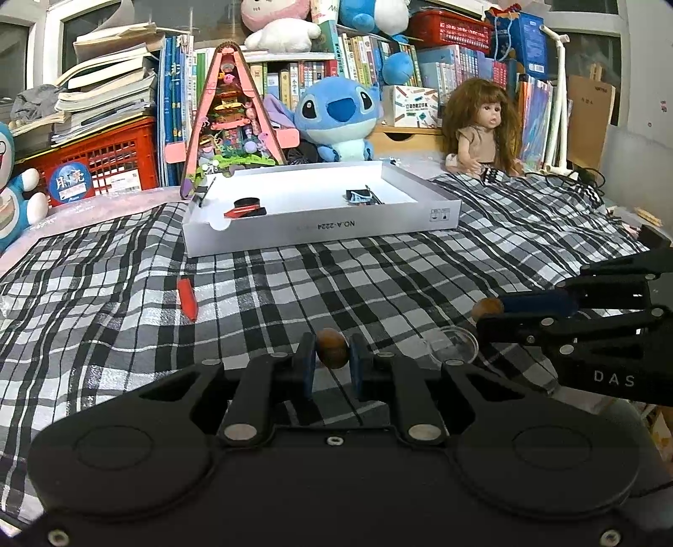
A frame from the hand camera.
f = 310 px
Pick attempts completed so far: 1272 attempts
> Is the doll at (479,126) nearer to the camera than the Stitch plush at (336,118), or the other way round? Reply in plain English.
In the depth comparison of the Stitch plush at (336,118) and the doll at (479,126), the closer one is the Stitch plush.
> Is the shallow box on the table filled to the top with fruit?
No, it isn't.
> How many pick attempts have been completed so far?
1272 attempts
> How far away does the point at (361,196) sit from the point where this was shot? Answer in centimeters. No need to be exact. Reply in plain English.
The distance from the camera to the point at (361,196) is 41 cm.
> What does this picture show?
A black gripper holds a small brown ball over a table with a black-and-white plaid cloth and a shallow white box, with plush toys, a doll and many books behind.
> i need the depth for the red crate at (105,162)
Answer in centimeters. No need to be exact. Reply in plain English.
The range from the camera to the red crate at (105,162) is 44 cm.
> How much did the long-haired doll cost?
Can't tell from the photo.
